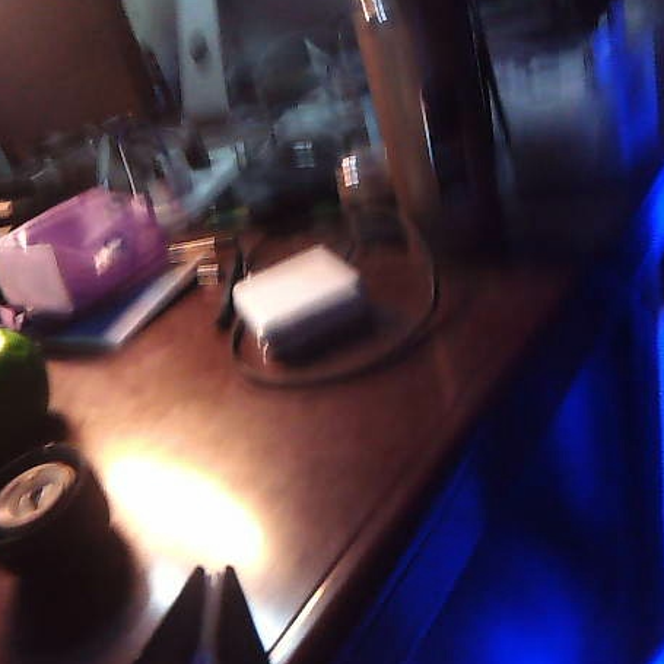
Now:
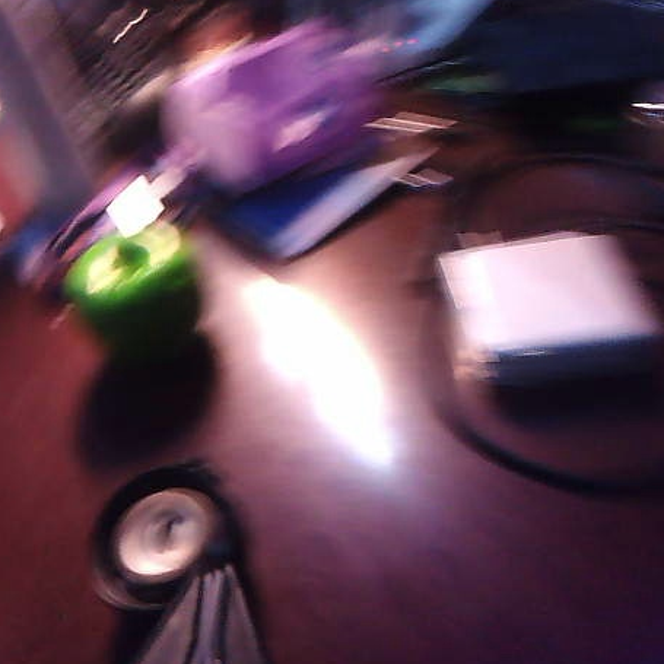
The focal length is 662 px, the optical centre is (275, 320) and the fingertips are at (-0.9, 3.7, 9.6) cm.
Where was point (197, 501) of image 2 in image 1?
[56, 468]
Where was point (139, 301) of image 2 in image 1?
out of view
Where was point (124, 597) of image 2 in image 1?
[6, 539]
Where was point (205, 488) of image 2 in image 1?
[61, 457]
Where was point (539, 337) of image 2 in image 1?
[290, 311]
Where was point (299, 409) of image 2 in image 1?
[140, 421]
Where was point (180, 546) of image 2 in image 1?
[48, 498]
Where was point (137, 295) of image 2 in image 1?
out of view
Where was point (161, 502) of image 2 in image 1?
[28, 477]
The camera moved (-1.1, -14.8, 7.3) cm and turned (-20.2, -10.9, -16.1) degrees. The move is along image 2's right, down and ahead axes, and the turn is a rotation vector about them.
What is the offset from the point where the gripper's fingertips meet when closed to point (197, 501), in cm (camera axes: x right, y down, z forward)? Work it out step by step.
Same point in image 1: (56, 468)
Lens distortion: small
Without the rotation = (56, 468) rotated by (20.2, 10.9, 16.1) degrees = (190, 186)
Parallax in y = 186 - 501 = -315 px
Pixels from centre = 186 - 320 = -134 px
Depth = (focal length * move down - pixels from centre * move ahead) / parallax = (662 * (-14.8) - (-134) * 7.3) / (-315) = (-9797.6 - (-978.2)) / (-315) = -8819.4 / (-315) = 28.0 cm
Right of the camera = (x - centre x) * depth / focal length = (197 - 275) * 28.0 / 662 = -3.3 cm
Down from the camera = (y - centre y) * depth / focal length = (501 - 320) * 28.0 / 662 = 7.7 cm
From the fingertips = (right, down, depth) - fingertips = (-3.3, 7.7, 28.0) - (-0.9, 3.7, 9.6) = (-2.4, 4.0, 18.4) cm
Between the fingers? no
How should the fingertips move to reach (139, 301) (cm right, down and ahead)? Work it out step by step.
Same point in image 1: out of view, so can't triangulate
Depth by eye: about 35.3 cm
Right of the camera = (x - centre x) * depth / focal length = (139 - 275) * 35.3 / 662 = -7.3 cm
Down from the camera = (y - centre y) * depth / focal length = (301 - 320) * 35.3 / 662 = -1.0 cm
From the fingertips = (right, down, depth) - fingertips = (-7.3, -1.0, 35.3) - (-0.9, 3.7, 9.6) = (-6.4, -4.7, 25.7) cm
Between the fingers? no
